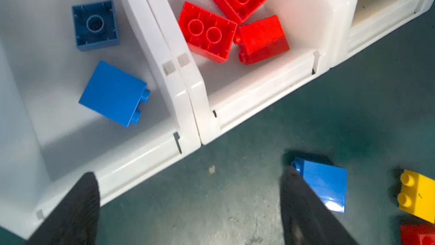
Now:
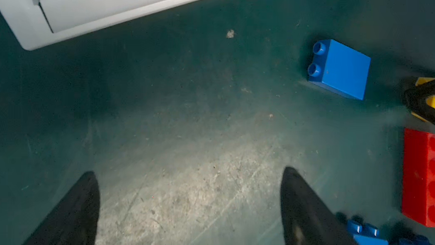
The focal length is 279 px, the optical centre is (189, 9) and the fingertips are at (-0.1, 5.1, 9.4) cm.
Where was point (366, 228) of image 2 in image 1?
out of view
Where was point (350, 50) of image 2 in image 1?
[324, 165]
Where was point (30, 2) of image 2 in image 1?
[35, 217]
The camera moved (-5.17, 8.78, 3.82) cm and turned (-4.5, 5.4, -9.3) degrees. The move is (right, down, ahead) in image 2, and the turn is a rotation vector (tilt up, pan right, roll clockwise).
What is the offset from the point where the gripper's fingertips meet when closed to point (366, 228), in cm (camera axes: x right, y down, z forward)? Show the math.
Match in image 1: out of view, so can't triangulate
Depth ≈ 20.5 cm
Right of the camera ≈ 13.1 cm
Down from the camera ≈ 15.0 cm
From the fingertips = (right, down, depth) - fingertips = (13.1, 15.0, 20.5) - (-0.1, 5.1, 9.4) = (13.2, 9.9, 11.1) cm
Is that point where the fingertips would close? no
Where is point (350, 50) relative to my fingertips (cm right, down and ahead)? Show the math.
Match in image 1: (324, 165)
Lens distortion: small, but non-square pixels can throw off triangulation
Depth ≈ 20.9 cm
Right of the camera ≈ 12.1 cm
Down from the camera ≈ 2.8 cm
From the fingertips = (right, down, depth) - fingertips = (12.1, 2.8, 20.9) - (-0.1, 5.1, 9.4) = (12.2, -2.3, 11.5) cm
Is that point where the fingertips would close? no
